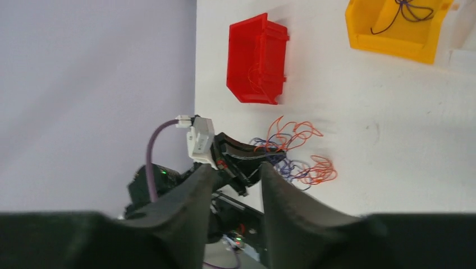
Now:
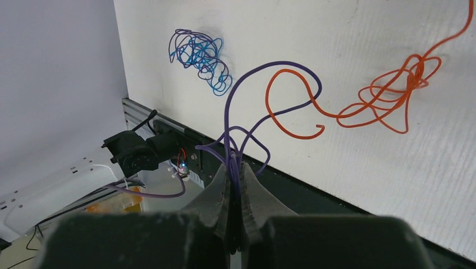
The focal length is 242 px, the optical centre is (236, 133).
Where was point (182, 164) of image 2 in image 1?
[238, 238]
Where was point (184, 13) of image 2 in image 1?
[254, 124]
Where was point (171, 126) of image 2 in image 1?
[232, 204]
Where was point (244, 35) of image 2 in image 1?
[301, 143]
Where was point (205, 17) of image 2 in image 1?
[271, 129]
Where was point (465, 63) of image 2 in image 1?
[450, 175]
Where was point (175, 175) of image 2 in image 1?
[229, 248]
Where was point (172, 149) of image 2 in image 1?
[232, 224]
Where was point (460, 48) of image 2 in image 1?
[445, 166]
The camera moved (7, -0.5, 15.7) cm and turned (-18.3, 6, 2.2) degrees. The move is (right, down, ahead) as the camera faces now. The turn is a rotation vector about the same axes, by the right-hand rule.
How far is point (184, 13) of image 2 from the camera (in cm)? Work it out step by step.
Same point in image 1: (254, 124)
Lens distortion: small
Without the rotation = (254, 124) rotated by (18.3, -6, -2.2) degrees = (227, 43)
Parallax in x = 227 - 184 = 43 px
Pixels from centre = 227 - 236 = -9 px
Depth = (focal length * move right - pixels from centre * move ahead) / parallax = (242 * 7 - (-9) * 15.7) / 43 = (1694 - (-141.3)) / 43 = 1835.3 / 43 = 42.7 cm
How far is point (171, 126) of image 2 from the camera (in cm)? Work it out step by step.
Same point in image 1: (232, 204)
Lens distortion: small
Without the rotation = (232, 204) rotated by (18.3, -6, -2.2) degrees = (208, 125)
Parallax in x = 208 - 171 = 37 px
Pixels from centre = 208 - 236 = -28 px
Depth = (focal length * move right - pixels from centre * move ahead) / parallax = (242 * 7 - (-28) * 15.7) / 37 = (1694 - (-439.6)) / 37 = 2133.6 / 37 = 57.7 cm
